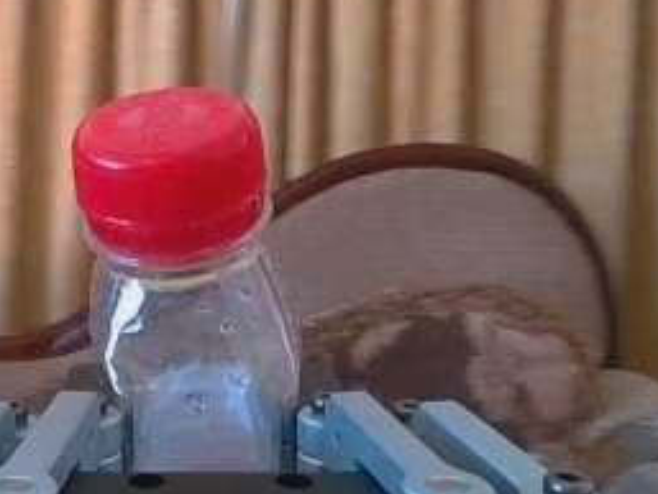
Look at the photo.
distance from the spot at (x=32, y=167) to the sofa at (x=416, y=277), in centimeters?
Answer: Somewhere around 99.9 centimeters.
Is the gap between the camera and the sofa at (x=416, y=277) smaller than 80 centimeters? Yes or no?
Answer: No
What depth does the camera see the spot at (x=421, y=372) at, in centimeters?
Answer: Looks like 147.0 centimeters.
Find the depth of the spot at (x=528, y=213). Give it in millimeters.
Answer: 1729 millimeters, roughly.
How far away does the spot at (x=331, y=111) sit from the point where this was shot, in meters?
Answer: Somewhere near 2.282 meters.
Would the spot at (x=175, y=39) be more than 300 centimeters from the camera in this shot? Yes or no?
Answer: No
